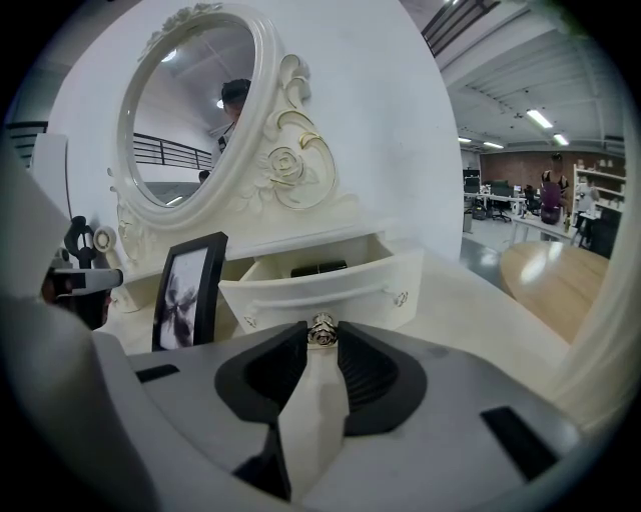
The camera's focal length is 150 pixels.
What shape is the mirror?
The mirror is oval.
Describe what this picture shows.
A gripper is at the knob of an open drawer on an ornate white dressing table, with a mirror and a framed picture nearby and an office-like room in the background.
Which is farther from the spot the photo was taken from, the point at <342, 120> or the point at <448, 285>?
The point at <342, 120>
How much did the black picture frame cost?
Can't tell from the photo.
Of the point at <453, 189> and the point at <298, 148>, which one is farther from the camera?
The point at <453, 189>
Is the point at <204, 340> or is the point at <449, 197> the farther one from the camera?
The point at <449, 197>
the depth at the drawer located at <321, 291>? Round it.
Approx. 0.12 m
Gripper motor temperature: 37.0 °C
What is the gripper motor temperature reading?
37.0 °C
